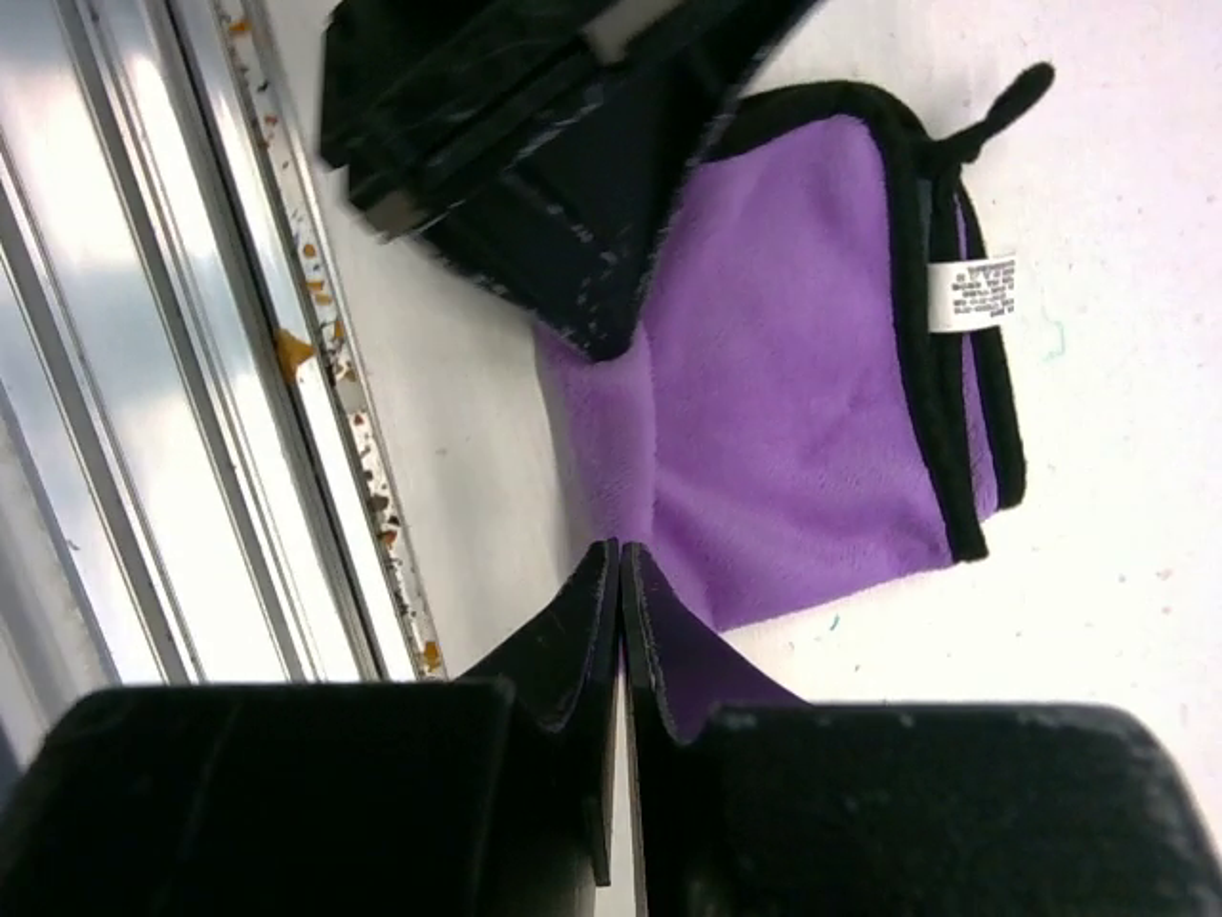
Query: I need the actual distance from the purple cloth located at (745, 447) to the small white label located at (969, 291), not the on-screen one. A rough figure will do. Spell it out.
Result: Eight centimetres.
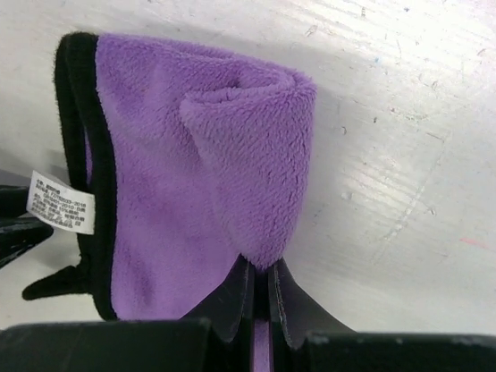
Query: I need the actual distance from the white care label located at (60, 206) to the purple towel located at (197, 131), not the on-screen one. A rough figure will do. Spell it out.
Result: Nine centimetres.
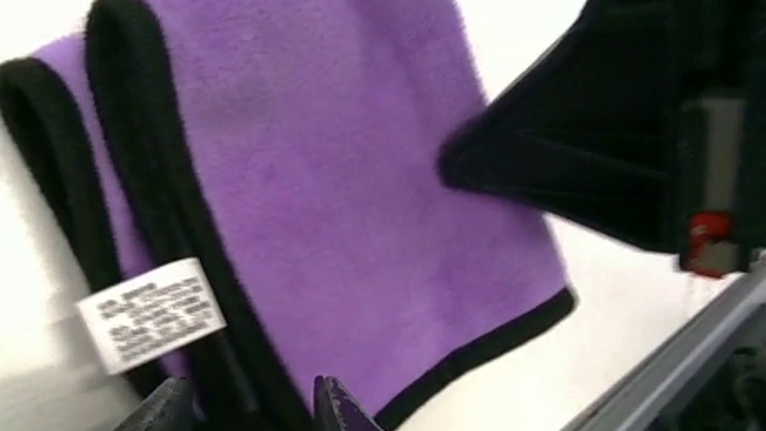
Query: I need the actual distance from the purple towel located at (277, 105) to the small white label located at (149, 317), not the on-screen one. A rough figure will do. Spell it out.
Result: Eight centimetres.
